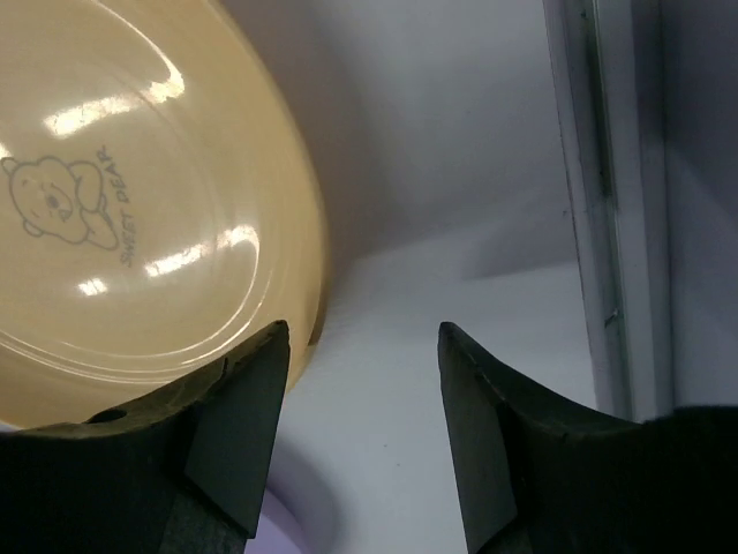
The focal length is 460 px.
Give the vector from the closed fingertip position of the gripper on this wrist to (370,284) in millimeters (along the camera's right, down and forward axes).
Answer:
(3, -15, 16)

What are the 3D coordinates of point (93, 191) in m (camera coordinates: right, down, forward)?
(-0.096, -0.028, 0.152)

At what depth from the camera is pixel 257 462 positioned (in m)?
0.109

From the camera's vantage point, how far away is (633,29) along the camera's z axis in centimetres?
12.0

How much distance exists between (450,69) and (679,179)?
0.262 ft

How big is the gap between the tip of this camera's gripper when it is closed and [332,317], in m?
0.029

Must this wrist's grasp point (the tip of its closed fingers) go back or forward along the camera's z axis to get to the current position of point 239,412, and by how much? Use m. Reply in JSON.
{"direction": "back", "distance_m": 0.054}

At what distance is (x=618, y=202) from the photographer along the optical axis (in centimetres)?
14.4

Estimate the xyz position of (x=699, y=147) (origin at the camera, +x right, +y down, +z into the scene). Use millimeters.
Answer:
(96, -38, 133)

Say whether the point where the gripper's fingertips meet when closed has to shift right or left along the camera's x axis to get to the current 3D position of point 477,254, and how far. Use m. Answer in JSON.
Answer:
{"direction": "right", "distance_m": 0.039}

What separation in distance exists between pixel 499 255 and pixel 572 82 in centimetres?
5.7

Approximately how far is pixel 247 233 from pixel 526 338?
0.109 meters

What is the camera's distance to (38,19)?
0.124 metres

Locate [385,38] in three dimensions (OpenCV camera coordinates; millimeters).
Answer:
(2, -64, 123)

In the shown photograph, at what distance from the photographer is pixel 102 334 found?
0.187m

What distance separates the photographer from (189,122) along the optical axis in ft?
0.447

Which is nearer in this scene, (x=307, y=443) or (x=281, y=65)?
(x=281, y=65)

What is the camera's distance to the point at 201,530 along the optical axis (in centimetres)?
7.7

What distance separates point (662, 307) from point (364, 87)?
13.2 cm

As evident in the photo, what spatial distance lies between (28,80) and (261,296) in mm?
96

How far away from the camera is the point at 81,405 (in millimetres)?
195

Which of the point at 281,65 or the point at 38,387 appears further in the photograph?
the point at 38,387

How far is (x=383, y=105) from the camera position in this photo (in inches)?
5.20

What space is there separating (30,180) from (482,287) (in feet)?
0.523

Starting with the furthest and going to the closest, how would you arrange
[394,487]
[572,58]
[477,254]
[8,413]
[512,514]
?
[394,487] > [8,413] > [477,254] > [572,58] > [512,514]

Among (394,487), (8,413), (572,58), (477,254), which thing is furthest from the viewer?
(394,487)

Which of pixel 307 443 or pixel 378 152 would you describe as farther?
pixel 307 443
